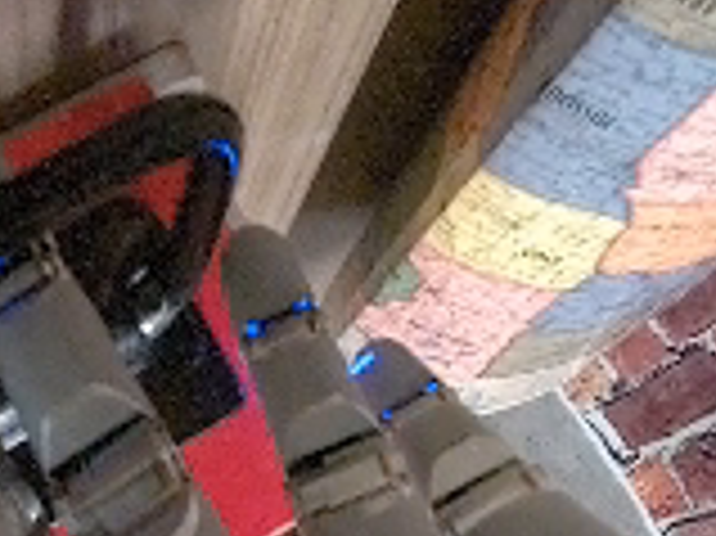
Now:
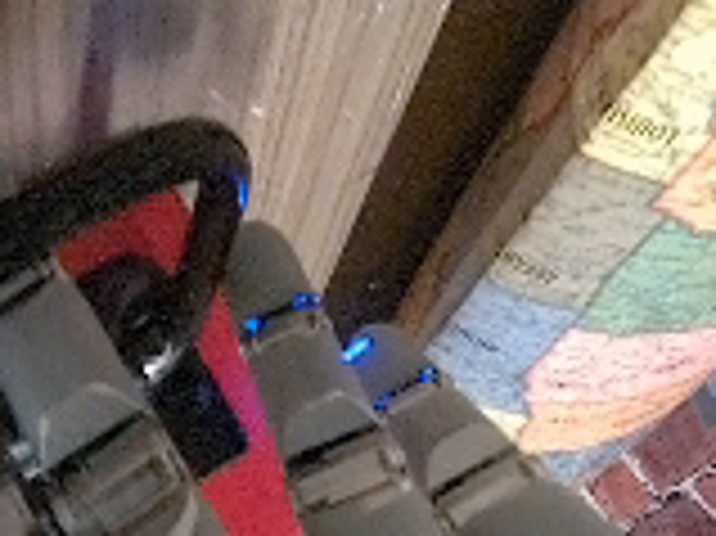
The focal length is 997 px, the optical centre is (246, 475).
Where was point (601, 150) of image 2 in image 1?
out of view
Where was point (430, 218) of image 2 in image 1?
out of view
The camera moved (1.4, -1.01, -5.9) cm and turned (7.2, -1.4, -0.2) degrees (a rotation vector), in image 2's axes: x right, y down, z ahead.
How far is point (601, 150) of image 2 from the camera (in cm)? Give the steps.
Match in image 1: out of view, so can't triangulate
Depth ≈ 20.8 cm
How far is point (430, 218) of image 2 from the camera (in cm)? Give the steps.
Match in image 1: out of view, so can't triangulate
Depth ≈ 36.7 cm
